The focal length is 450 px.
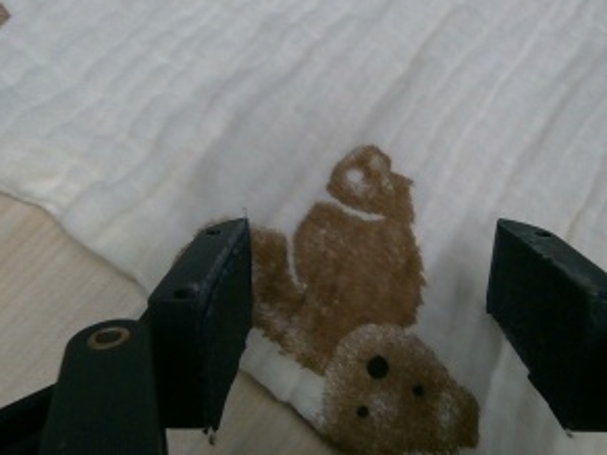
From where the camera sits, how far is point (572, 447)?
0.313 ft

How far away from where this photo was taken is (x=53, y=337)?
0.11m

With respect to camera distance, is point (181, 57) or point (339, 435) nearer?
point (339, 435)

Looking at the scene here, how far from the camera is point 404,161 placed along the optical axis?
125 millimetres

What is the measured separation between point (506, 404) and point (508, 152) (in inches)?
2.68

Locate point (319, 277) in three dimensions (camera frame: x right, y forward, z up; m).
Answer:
(0.004, 0.113, -0.012)

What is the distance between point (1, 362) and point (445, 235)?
0.362ft

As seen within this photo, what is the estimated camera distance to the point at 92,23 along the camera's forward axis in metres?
0.15

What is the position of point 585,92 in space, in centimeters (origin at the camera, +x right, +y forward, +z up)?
(8.8, 13.3, 4.2)

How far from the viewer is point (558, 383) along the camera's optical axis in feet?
0.23

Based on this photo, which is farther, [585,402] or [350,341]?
[350,341]

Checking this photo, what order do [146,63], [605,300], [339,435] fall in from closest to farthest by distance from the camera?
[605,300], [339,435], [146,63]

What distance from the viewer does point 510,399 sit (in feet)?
0.33

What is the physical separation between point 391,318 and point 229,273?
0.05 m

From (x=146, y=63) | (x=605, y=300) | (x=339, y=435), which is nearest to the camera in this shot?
(x=605, y=300)

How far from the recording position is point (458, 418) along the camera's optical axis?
99 mm

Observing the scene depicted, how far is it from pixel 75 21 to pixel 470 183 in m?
0.13

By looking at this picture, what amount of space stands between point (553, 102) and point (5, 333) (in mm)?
161

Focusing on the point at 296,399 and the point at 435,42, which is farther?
the point at 435,42

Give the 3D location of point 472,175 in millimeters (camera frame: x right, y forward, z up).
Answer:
(47, 123, 15)

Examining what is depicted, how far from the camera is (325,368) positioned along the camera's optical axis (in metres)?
0.10

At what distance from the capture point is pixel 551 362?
73 millimetres

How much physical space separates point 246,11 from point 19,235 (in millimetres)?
95
